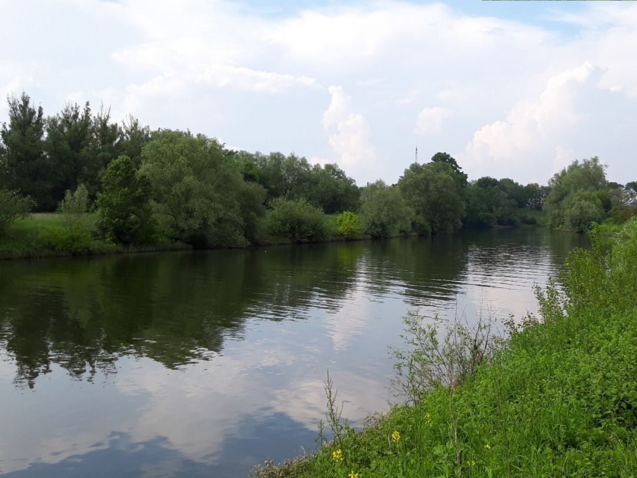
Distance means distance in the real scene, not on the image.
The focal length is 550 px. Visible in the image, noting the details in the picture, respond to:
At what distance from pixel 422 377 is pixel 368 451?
4430 millimetres

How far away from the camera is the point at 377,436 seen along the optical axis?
9.12 meters

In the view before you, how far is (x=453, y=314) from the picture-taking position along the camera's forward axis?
24.0 m

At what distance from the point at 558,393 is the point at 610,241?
26.2 metres

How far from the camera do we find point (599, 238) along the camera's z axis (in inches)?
700

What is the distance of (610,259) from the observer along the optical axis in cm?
2116

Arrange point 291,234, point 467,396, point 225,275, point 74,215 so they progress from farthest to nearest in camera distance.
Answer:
point 291,234
point 74,215
point 225,275
point 467,396

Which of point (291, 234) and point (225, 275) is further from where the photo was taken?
point (291, 234)

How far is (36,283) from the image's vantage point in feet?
102

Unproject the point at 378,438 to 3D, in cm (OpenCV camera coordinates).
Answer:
(93, 311, 864)

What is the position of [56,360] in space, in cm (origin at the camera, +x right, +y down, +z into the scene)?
(-774, 358, 1638)

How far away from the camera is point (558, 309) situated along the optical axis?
15906 millimetres

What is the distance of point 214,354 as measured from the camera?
691 inches

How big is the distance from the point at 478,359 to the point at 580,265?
213 inches

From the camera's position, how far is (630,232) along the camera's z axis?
2638 centimetres

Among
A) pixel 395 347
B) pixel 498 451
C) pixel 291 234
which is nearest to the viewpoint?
pixel 498 451

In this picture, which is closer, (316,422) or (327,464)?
(327,464)

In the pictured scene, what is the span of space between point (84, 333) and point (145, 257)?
30.4 m

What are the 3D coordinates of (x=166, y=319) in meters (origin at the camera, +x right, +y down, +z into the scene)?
(-6.19, 3.28, 22.59)

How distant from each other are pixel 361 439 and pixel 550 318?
29.5 ft

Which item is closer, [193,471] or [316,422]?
[193,471]

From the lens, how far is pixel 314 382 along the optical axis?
14.9m

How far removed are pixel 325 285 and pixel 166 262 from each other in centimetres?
1706
